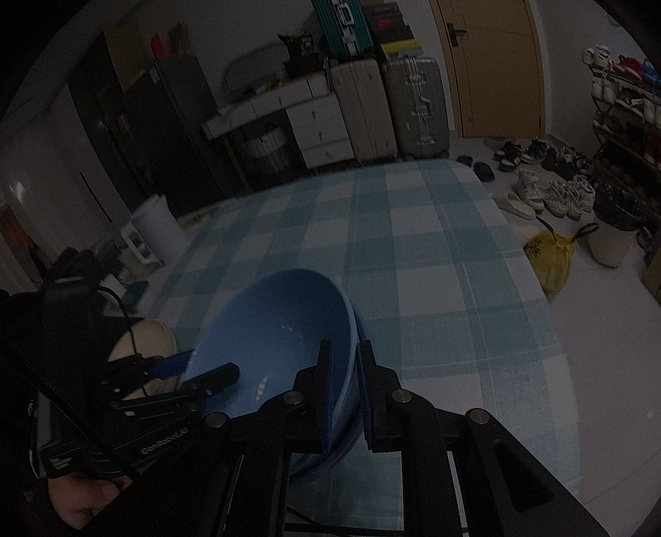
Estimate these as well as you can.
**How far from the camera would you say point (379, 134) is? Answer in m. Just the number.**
1.42

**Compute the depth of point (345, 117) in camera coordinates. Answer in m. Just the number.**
1.36

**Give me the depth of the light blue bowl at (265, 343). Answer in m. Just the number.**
0.19

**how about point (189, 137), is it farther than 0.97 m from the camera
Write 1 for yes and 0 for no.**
1

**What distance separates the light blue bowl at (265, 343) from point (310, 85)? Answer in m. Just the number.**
1.66

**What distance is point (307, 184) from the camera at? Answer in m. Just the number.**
0.60

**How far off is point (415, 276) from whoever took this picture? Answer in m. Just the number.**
0.32

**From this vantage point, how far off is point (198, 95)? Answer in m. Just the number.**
1.37

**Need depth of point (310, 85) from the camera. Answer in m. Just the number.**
1.22

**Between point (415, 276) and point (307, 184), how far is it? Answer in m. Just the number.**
0.42

